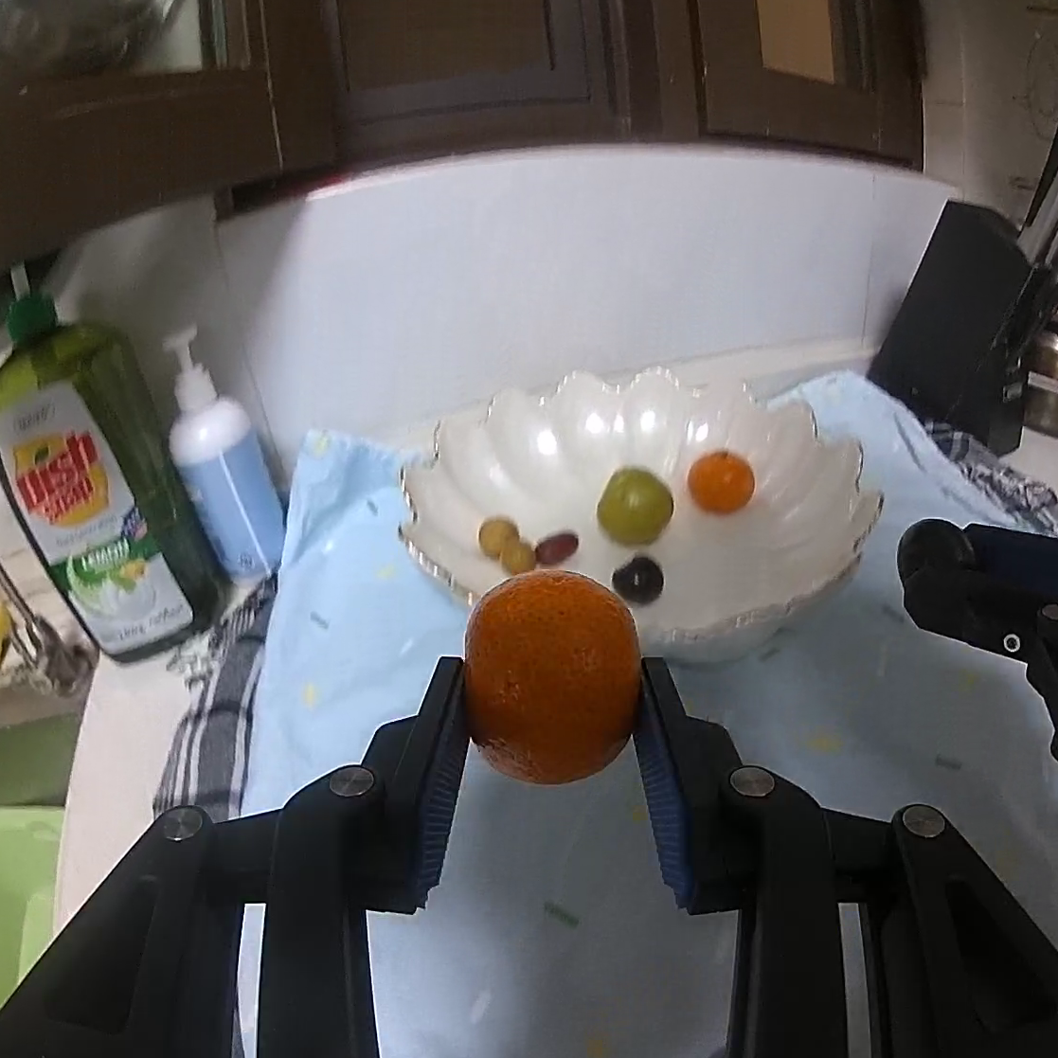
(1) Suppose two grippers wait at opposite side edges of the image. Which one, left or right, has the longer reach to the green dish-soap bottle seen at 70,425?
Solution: right
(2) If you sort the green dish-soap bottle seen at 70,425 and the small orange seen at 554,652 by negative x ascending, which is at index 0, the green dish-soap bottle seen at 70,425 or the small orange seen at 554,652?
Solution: the small orange
